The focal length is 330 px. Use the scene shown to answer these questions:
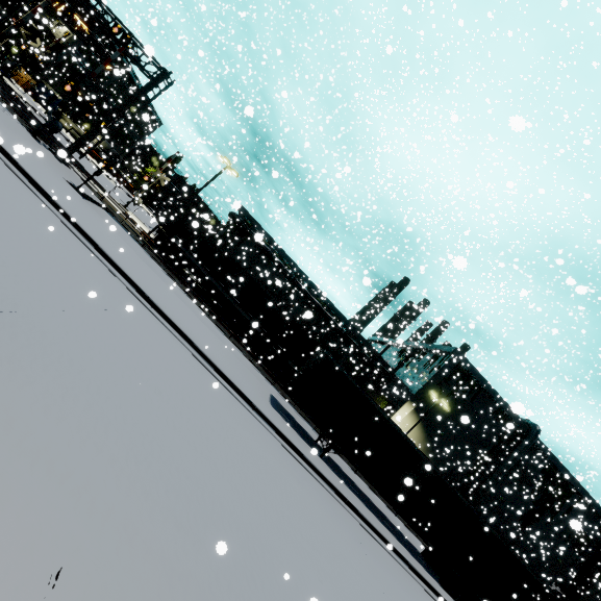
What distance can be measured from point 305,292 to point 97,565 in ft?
136

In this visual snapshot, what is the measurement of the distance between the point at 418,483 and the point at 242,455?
11236mm

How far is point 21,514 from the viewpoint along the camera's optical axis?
9.82 ft

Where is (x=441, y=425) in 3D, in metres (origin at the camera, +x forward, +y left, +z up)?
(36.41, -15.63, -13.96)

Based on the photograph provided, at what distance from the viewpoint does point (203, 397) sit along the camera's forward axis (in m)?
9.59

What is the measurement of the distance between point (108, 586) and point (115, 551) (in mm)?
388

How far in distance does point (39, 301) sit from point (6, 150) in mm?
9472

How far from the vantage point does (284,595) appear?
5281 mm

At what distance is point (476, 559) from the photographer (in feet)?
50.9

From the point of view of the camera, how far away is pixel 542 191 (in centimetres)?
970

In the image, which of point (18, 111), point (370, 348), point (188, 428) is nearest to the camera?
point (188, 428)

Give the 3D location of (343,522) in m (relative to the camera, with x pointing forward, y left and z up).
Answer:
(11.31, -1.49, -7.76)

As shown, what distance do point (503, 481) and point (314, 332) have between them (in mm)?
27137

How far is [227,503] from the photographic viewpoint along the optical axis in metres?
6.06

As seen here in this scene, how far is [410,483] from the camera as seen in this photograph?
5393mm

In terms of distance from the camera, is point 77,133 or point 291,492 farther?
point 77,133

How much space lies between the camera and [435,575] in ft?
54.0

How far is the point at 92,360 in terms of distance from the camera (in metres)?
6.13

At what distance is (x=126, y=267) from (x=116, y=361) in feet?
24.6

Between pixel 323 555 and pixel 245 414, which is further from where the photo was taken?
pixel 245 414

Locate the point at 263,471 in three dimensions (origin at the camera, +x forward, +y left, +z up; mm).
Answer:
(8843, 1014, -4643)

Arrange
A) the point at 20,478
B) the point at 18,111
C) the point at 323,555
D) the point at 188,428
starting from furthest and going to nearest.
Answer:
the point at 18,111
the point at 323,555
the point at 188,428
the point at 20,478

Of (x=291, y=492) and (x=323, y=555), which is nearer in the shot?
(x=323, y=555)
